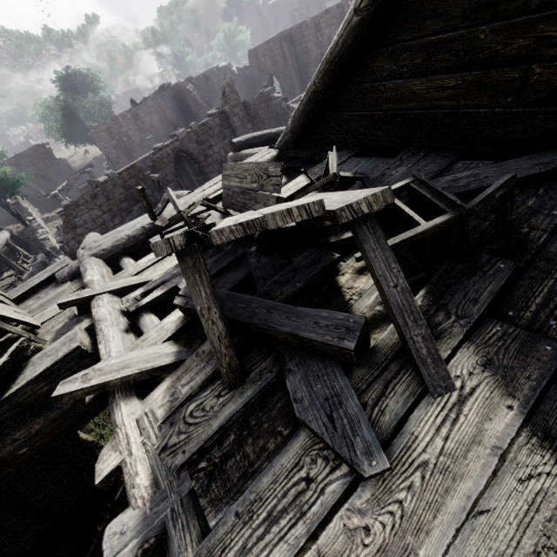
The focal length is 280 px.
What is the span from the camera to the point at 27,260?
72.0ft

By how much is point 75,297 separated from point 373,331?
374 centimetres

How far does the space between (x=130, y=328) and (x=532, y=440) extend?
138 inches

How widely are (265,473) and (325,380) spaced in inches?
24.2

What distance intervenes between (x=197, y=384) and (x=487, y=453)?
182cm

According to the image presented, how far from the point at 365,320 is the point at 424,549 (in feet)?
3.51

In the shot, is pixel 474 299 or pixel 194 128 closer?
pixel 474 299

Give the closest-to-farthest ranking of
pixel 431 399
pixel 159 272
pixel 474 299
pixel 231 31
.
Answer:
1. pixel 431 399
2. pixel 474 299
3. pixel 159 272
4. pixel 231 31

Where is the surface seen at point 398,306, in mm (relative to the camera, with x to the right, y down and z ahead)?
(694, 164, 1614)

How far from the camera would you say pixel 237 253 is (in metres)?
3.43

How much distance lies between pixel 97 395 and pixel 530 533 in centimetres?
300

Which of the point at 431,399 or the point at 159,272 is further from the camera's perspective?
the point at 159,272

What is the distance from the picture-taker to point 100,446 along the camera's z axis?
23.7 feet

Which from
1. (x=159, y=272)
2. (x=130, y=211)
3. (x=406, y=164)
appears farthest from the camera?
(x=130, y=211)

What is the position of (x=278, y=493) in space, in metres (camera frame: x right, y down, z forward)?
(0.00, 1.14, 1.48)

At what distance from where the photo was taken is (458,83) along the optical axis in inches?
119

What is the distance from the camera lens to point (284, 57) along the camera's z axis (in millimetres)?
29922

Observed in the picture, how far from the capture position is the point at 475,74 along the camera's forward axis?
2.86 metres

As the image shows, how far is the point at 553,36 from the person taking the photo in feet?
7.59

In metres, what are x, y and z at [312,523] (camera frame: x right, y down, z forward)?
(0.17, 1.18, 1.34)

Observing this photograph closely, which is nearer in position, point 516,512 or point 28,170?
point 516,512

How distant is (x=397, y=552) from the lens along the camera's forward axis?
118 centimetres

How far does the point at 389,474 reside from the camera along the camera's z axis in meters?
1.36
